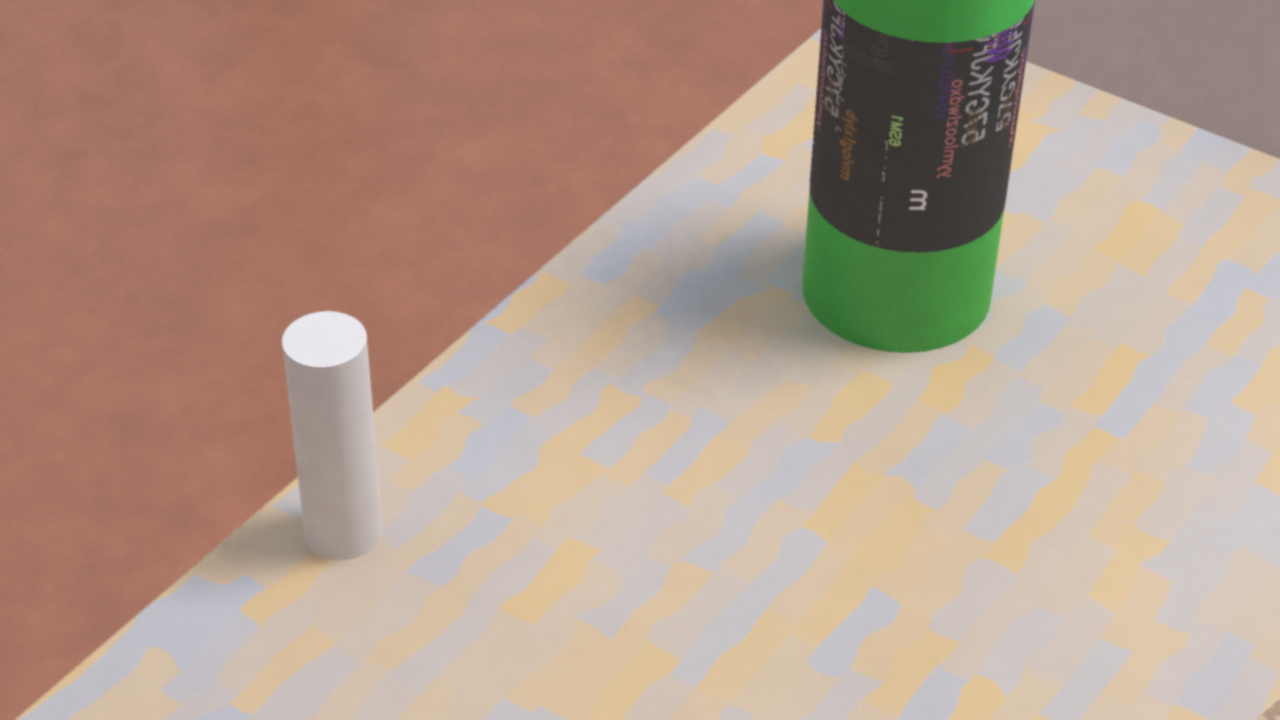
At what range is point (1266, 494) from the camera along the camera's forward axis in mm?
698

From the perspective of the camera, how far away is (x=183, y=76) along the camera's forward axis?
2.344 m

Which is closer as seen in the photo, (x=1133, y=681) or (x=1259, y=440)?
(x=1133, y=681)

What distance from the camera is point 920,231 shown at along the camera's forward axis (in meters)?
0.709

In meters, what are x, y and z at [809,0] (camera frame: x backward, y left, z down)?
(-2.458, -0.173, -0.367)

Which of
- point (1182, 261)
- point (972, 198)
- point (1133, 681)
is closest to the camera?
point (1133, 681)

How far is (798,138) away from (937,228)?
0.124 m

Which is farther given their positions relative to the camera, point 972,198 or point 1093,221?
point 1093,221

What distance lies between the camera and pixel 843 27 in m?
0.678

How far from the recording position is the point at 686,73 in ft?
7.740

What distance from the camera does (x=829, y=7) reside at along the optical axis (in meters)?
0.683

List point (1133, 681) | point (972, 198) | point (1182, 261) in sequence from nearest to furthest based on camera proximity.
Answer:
1. point (1133, 681)
2. point (972, 198)
3. point (1182, 261)

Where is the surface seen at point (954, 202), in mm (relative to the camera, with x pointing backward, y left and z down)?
(-704, -92, -46)

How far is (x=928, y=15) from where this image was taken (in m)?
0.659

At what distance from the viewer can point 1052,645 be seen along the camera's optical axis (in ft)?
2.143

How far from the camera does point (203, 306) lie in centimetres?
208.9

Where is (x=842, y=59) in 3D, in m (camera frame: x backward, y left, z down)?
(-0.685, -0.058, -0.086)

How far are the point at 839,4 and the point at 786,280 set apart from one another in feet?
0.386

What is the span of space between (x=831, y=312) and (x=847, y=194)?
0.156 feet

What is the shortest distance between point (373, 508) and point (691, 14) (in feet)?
5.955

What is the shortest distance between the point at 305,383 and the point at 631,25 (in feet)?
5.985

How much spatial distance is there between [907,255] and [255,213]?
1536mm

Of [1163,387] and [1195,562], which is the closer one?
[1195,562]
